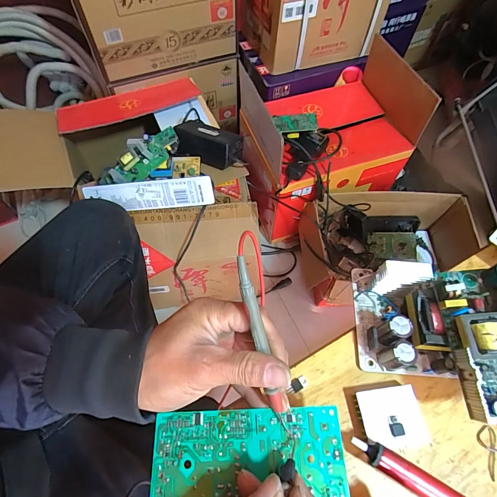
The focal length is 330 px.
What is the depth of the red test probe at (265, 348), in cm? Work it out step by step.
Edges: (240, 253), (280, 422)
Real size ≈ 13.2 cm
Size in the image = √((280 − 240)² + (422 − 253)²) = 174 px
Depth = focal length × real size ÷ size in the image = 330 × 13.2 ÷ 174 = 25.0 cm
